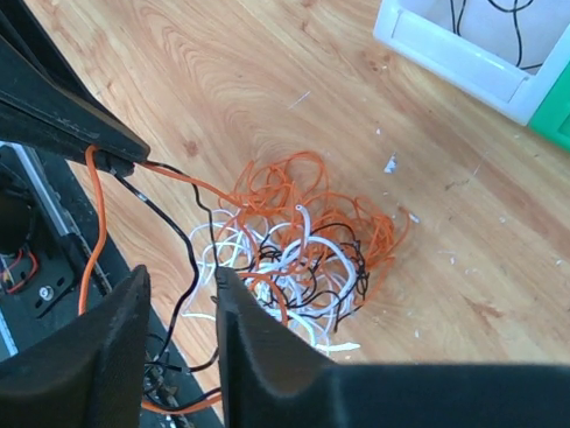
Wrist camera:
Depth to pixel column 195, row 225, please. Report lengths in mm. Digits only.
431
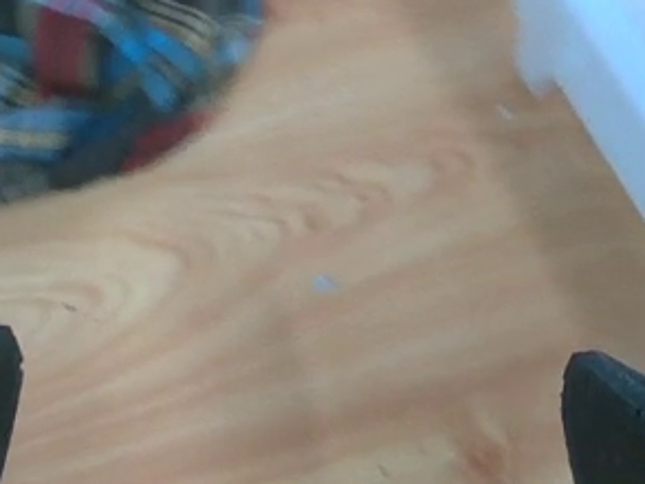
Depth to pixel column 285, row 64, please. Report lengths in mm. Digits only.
333
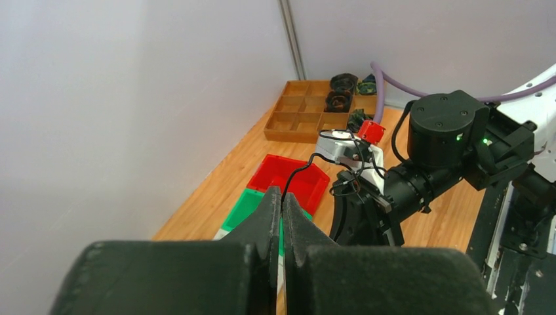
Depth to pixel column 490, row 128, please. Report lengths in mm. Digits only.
320
